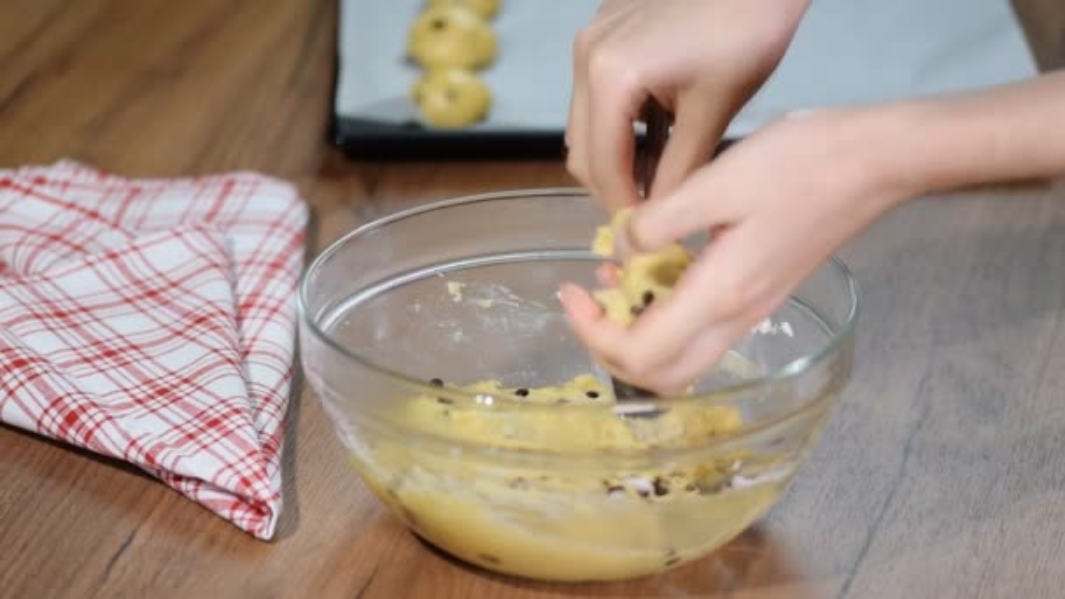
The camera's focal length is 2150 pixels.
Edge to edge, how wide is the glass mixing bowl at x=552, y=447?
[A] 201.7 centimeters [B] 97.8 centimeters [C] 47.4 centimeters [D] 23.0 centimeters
[D]

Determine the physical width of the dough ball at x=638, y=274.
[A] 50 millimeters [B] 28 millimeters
[A]

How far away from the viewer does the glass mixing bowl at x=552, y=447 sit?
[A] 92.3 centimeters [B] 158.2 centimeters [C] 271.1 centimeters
[A]

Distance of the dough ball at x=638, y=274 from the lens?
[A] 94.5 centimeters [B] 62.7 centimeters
[A]

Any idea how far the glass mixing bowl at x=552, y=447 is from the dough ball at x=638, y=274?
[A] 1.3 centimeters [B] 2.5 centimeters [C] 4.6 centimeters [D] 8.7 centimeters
[D]

